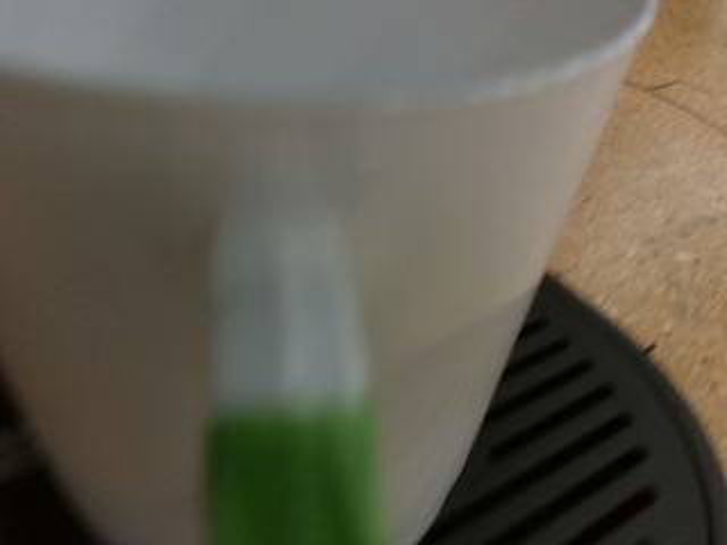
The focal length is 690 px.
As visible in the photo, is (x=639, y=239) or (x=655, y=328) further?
(x=639, y=239)

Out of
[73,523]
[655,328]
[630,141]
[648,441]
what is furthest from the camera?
[630,141]

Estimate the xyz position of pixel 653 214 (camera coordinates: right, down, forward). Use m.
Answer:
(0.093, -0.019, 0.233)

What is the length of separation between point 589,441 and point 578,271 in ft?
0.294

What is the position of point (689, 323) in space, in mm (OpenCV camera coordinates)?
(87, 14, 194)

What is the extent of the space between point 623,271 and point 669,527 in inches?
4.29

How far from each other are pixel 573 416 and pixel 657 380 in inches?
0.76

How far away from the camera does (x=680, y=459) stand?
12.2 centimetres

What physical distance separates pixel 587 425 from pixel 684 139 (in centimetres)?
18.8

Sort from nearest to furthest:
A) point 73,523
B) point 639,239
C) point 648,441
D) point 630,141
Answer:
point 73,523 → point 648,441 → point 639,239 → point 630,141

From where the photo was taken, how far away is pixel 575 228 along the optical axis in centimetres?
22.3

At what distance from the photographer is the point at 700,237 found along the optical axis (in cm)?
22.5

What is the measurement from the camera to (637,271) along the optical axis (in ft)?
0.688

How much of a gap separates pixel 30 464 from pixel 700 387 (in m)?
0.152

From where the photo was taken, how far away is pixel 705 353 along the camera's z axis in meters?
0.186

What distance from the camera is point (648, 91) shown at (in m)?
0.303

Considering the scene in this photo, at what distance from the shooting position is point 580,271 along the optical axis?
207mm

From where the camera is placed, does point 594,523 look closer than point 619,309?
Yes

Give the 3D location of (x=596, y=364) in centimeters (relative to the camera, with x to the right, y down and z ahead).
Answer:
(4.3, 1.8, 13.7)

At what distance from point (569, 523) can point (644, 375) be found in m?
0.038

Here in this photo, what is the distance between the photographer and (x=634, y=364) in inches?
5.43

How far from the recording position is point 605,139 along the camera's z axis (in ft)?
0.878
